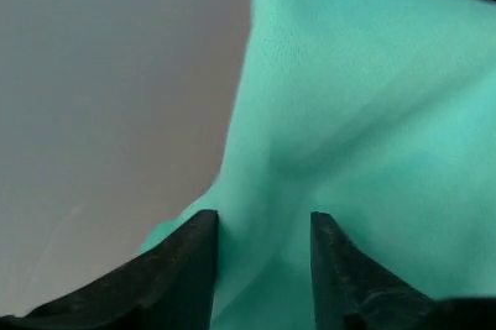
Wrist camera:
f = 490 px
Would moving the gripper 4.3 centimeters in its pointing direction leave it still before the cloth at pixel (483, 161)?
a: No
b: Yes
a
Looking at the image, how far left or right of the fingertips is the cloth at pixel (483, 161)?
a: 7.0 centimeters right
b: 7.0 centimeters left
a
